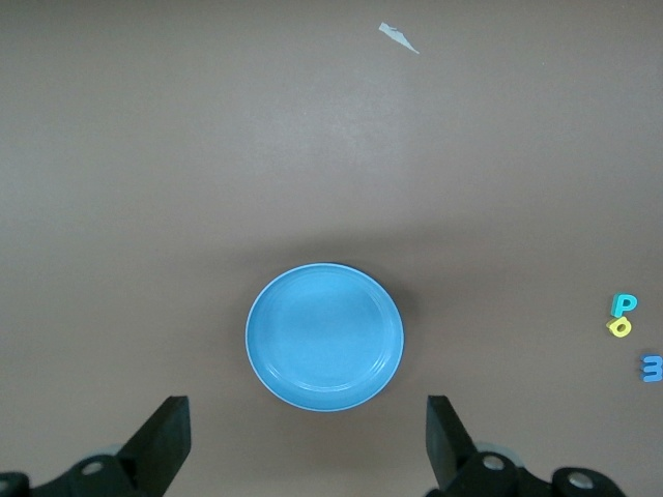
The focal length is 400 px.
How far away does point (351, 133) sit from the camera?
475mm

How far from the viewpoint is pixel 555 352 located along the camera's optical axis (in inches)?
20.56

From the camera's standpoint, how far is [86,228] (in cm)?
50.0

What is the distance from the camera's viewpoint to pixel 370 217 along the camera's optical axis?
49.3 cm

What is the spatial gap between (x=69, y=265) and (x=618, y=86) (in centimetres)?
70.1

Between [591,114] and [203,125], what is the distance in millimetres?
456

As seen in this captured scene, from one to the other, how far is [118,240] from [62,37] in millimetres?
240

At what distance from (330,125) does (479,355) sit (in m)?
0.348

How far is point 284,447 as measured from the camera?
555 millimetres

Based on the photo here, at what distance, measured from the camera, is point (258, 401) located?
1.779ft

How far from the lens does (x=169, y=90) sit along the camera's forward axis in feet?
1.535

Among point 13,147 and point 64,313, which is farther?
point 64,313

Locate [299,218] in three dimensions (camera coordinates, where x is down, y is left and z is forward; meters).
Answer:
(-0.042, 0.043, 0.495)

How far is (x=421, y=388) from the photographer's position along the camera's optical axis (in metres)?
0.535

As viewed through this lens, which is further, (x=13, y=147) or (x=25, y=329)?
(x=25, y=329)

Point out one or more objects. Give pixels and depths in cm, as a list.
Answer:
- blue plate [324, 338]: 51.8 cm

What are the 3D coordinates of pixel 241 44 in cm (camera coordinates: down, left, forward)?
(-24.0, 10.6, 45.7)
